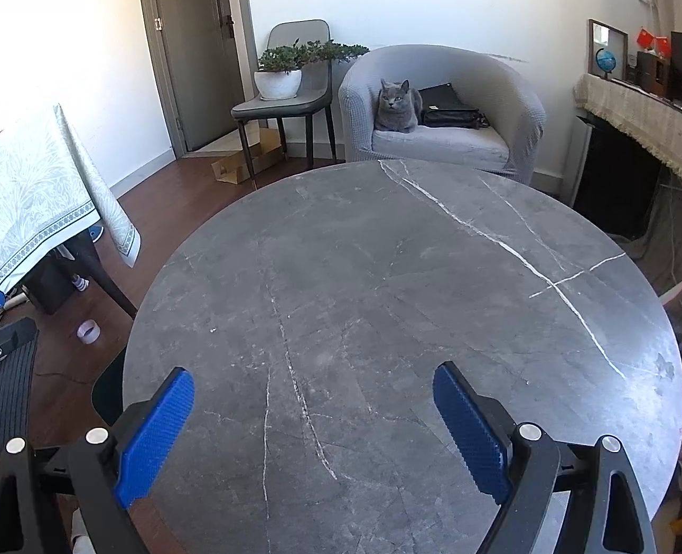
Question: I'm checking: the surface at 33,272 further than 530 mm from the camera?
[1] Yes
[2] No
Answer: [1]

Question: What's the camera depth reading for the surface at 422,78?
[1] 1239 mm
[2] 650 mm
[3] 2363 mm
Answer: [1]

Question: How far back from the lens is the surface at 167,303?
[1] 422 mm
[2] 73 mm
[3] 131 mm
[4] 235 mm
Answer: [4]

Question: When you look at this photo, can you tell me which of the two, the surface at 529,432 or the surface at 296,214, is positioned farther away from the camera that took it?
[1] the surface at 529,432
[2] the surface at 296,214
Answer: [2]

Question: So how far is the surface at 409,366 from the surface at 422,78?
[1] 435 mm
[2] 1455 mm
[3] 796 mm
[4] 238 mm
Answer: [2]

Question: Is it more than 900 mm from the camera to the surface at 158,202?
[1] Yes
[2] No
Answer: [1]

Question: What depth does the camera see the surface at 409,366 at?
[1] 188 mm
[2] 82 mm
[3] 54 mm
[4] 124 mm
Answer: [1]

